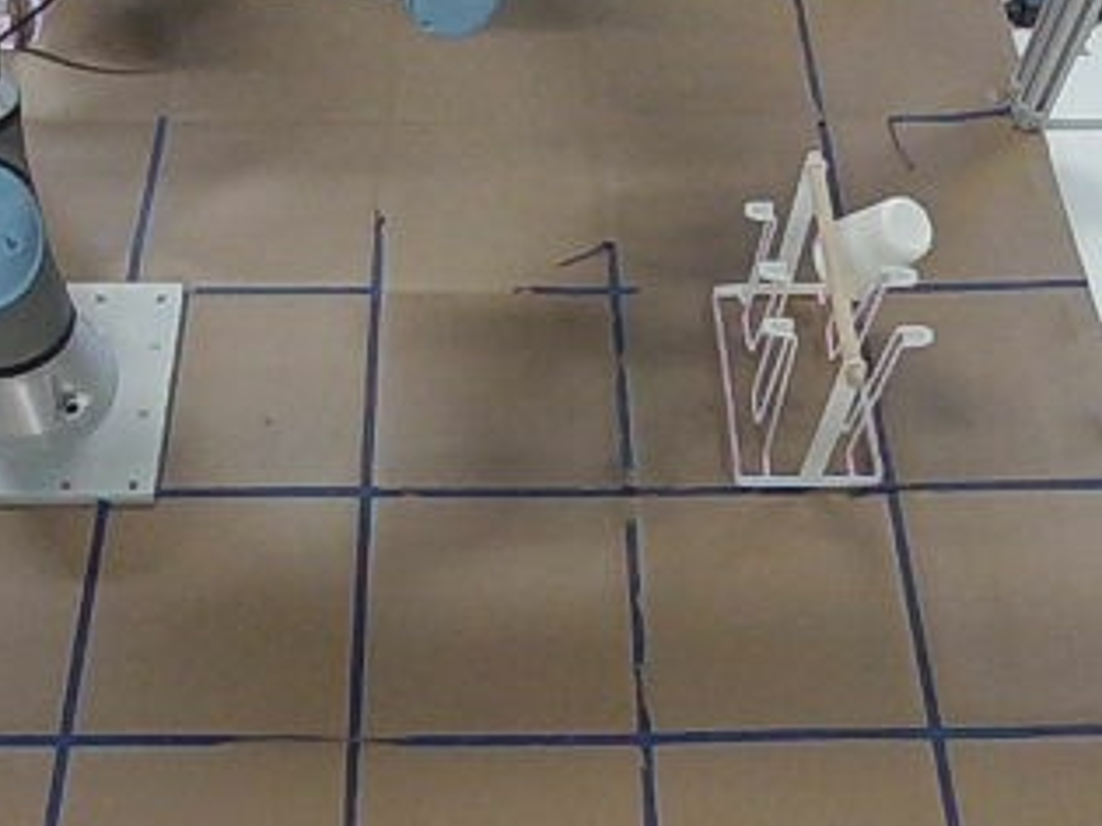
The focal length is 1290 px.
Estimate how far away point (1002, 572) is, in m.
1.134
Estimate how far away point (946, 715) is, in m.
1.068
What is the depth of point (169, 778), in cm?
105.0
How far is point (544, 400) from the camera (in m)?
1.227
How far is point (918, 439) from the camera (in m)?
1.203
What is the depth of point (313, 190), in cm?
136.8
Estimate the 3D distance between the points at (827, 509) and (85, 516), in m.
0.673
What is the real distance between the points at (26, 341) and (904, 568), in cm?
78.4
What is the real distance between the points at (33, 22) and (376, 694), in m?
0.916
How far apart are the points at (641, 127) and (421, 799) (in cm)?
79.2
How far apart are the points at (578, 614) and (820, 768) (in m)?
0.237
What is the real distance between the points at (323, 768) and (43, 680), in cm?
25.3
